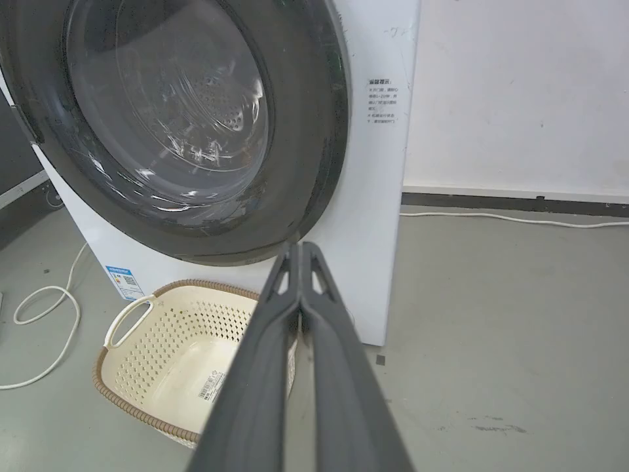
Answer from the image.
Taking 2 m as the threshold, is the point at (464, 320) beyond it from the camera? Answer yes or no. no
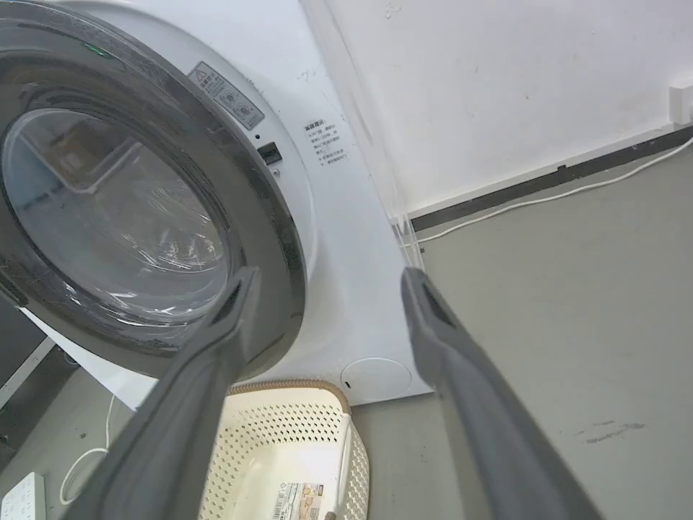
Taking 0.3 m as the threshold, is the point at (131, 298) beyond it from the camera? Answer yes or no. yes
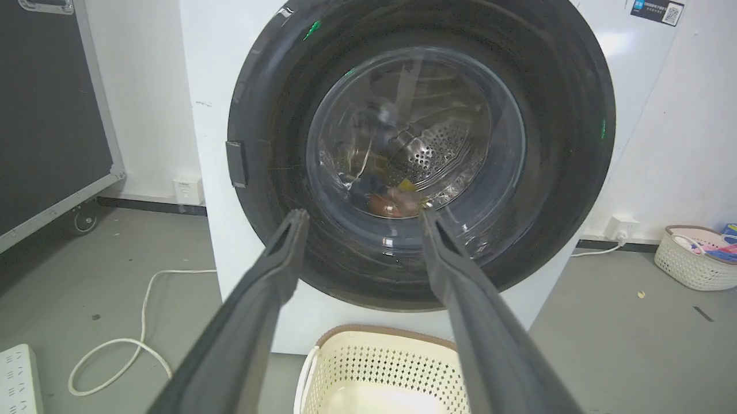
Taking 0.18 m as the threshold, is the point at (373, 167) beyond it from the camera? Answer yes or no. yes
